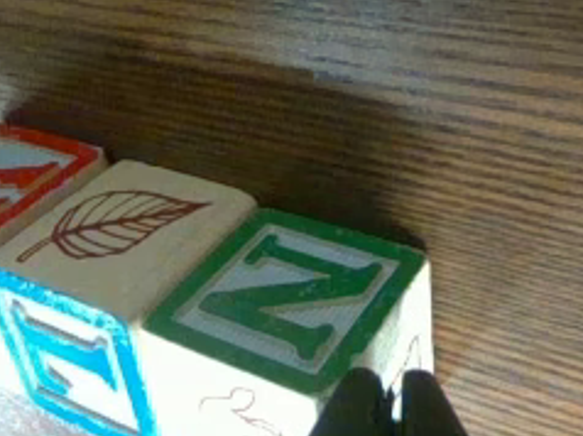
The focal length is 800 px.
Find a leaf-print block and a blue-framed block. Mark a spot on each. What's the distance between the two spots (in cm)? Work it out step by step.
Leaf-print block: at (84, 270), depth ≈ 10.9 cm
Blue-framed block: at (67, 341), depth ≈ 11.1 cm
Offset across the image ≈ 1.1 cm
Depth offset = 11.1 − 10.9 = 0.2 cm
Total distance = √(offset across the image² + depth offset²) = √(1.1² + 0.2²) = 1.1 cm
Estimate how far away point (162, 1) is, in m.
0.12
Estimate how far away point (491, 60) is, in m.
0.10
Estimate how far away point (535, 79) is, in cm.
9.4
